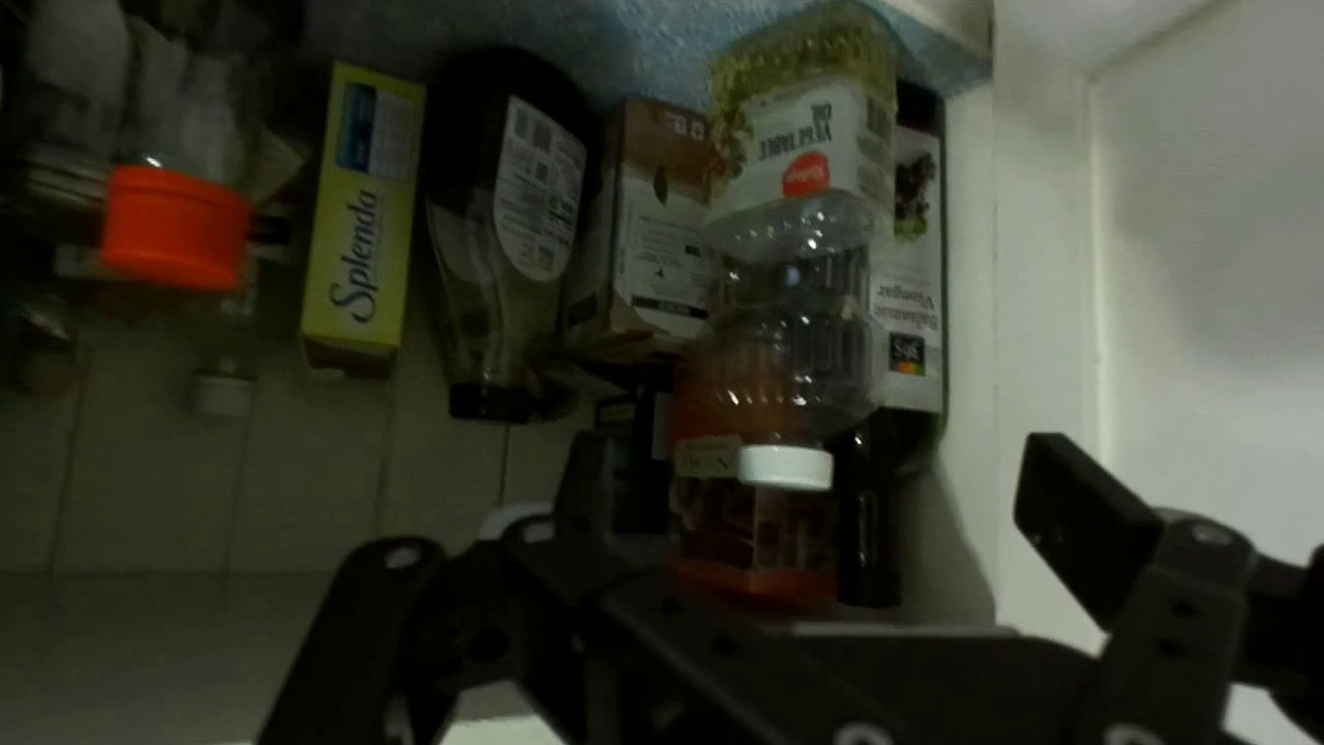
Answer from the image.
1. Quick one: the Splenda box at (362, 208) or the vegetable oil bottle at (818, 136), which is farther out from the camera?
the Splenda box
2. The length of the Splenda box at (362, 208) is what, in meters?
approximately 0.163 m
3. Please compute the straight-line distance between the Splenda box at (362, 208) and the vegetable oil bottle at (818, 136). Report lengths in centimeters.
approximately 23.5 cm
